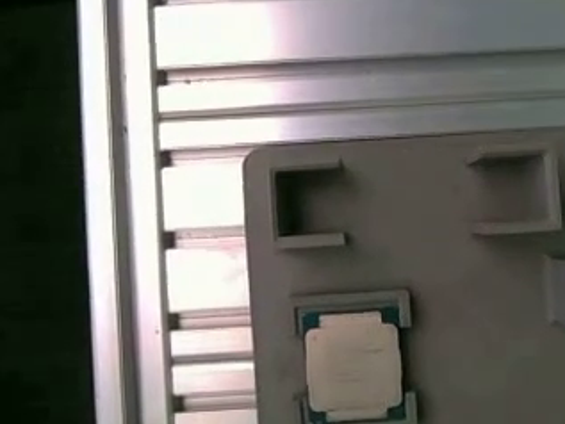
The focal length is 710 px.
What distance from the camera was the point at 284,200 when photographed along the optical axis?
325 mm

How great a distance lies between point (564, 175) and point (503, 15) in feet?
0.28

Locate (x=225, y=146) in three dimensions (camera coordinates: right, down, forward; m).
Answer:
(-0.027, -0.032, 0.354)

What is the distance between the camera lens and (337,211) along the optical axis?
0.34m

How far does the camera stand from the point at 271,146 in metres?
0.35

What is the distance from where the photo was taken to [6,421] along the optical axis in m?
1.23

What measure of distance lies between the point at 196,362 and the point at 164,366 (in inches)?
0.61

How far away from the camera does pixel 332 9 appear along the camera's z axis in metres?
0.35

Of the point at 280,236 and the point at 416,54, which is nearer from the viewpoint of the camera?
the point at 280,236

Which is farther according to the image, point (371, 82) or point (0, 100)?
point (0, 100)

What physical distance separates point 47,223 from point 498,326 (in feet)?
3.36

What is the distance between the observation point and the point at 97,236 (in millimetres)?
357

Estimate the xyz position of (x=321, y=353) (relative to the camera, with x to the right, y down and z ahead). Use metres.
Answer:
(0.019, 0.065, 0.325)

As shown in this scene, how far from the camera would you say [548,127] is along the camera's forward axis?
1.104 feet

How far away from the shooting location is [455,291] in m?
0.34

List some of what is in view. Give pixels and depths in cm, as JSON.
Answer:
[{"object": "cpu", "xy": [355, 364], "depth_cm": 32.4}, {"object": "grey plastic tray", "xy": [507, 346], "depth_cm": 33.2}]

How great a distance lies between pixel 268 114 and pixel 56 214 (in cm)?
95.3

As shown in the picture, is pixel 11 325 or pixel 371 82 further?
pixel 11 325
